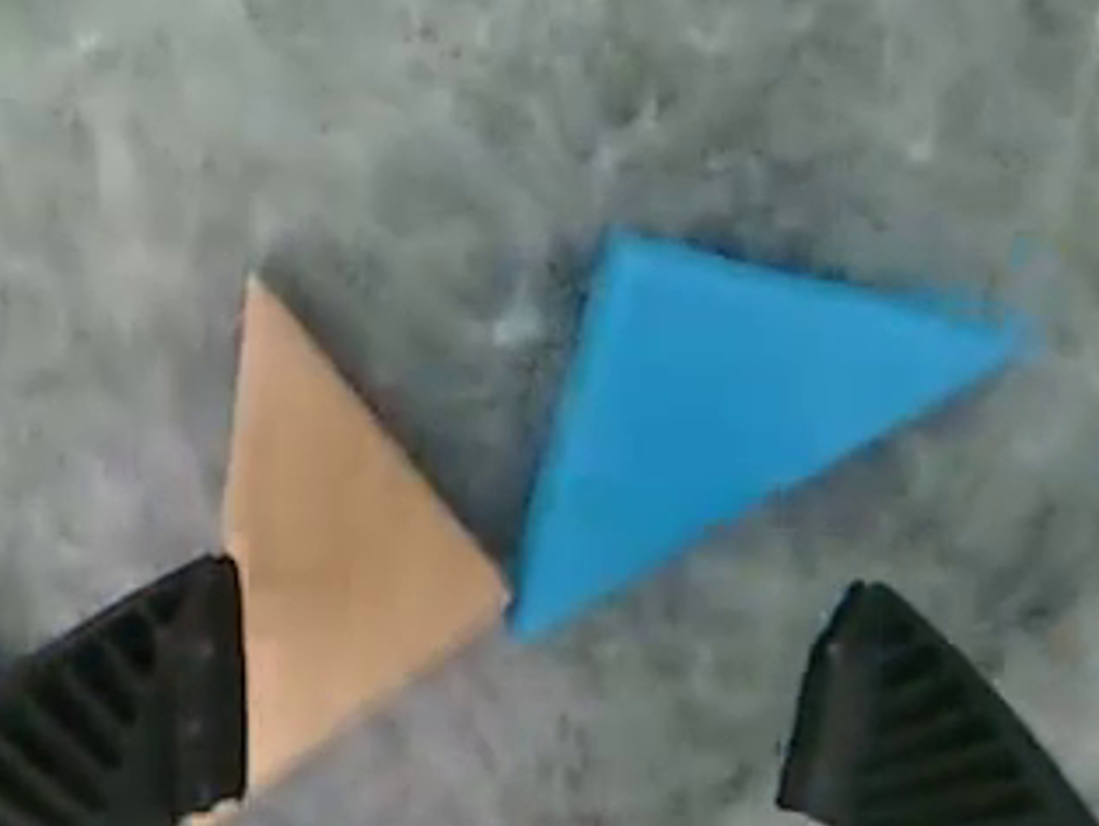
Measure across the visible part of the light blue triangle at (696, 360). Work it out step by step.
Actual size: about 2.6 cm
Edges: (621, 231), (773, 492)
Size in pixels = sqrt((773 - 621)^2 + (492 - 231)^2) = 302 px
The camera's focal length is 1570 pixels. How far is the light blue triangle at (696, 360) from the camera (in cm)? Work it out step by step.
Depth = focal length * actual size / size in pixels = 1570 * 2.6 / 302 = 13.5 cm
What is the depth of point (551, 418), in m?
0.137
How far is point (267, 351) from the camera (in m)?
0.132
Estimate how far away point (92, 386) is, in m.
0.136
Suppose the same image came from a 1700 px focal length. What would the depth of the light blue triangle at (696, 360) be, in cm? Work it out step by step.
Depth = focal length * actual size / size in pixels = 1700 * 2.6 / 302 = 14.6 cm
